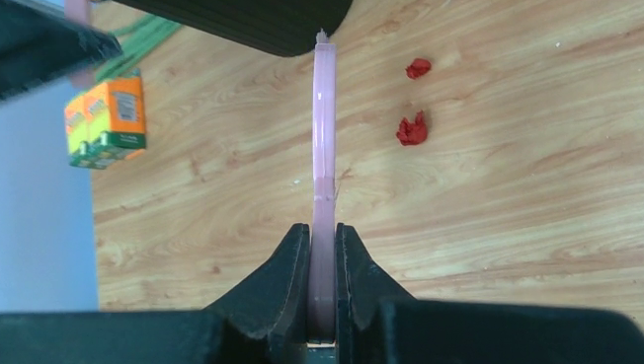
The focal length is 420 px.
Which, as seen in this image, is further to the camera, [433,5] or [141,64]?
[141,64]

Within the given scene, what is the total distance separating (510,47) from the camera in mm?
421

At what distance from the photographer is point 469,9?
44.6 centimetres

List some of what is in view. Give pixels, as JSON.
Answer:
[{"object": "pink brush", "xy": [323, 117]}]

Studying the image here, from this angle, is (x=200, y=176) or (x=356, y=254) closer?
(x=356, y=254)

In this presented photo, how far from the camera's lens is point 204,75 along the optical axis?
2.235 feet

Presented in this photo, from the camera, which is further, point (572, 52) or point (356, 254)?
point (572, 52)

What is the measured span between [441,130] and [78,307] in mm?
779

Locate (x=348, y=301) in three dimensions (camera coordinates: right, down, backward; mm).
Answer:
(5, 23, -81)

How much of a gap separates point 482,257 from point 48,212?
81.1 centimetres

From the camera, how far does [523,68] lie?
1.356 feet

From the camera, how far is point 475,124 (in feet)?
1.430

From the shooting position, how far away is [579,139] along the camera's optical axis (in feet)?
1.253

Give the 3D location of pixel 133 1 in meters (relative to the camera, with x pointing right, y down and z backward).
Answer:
(-0.169, -0.162, -0.378)

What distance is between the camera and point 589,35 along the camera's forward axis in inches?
15.07

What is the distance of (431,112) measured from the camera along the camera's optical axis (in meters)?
0.463

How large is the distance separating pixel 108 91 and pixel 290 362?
0.767m

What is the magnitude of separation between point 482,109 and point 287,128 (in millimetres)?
255
